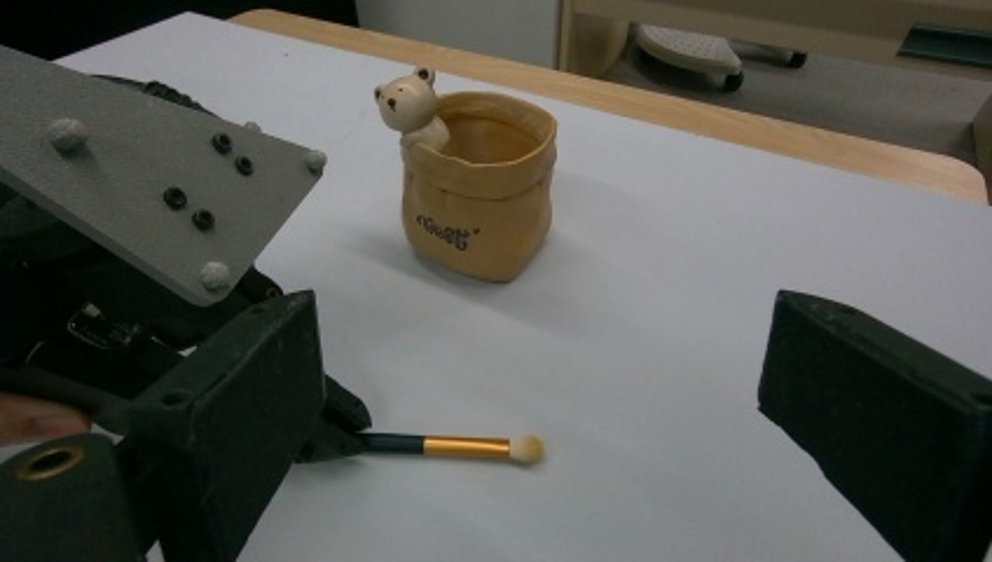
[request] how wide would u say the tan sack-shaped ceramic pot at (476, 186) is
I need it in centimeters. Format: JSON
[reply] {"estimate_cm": 7.2}
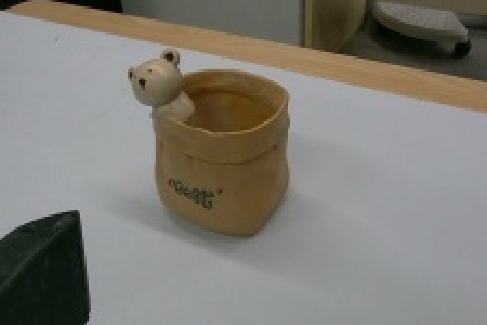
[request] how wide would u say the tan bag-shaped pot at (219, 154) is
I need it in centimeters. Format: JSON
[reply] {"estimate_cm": 7.3}
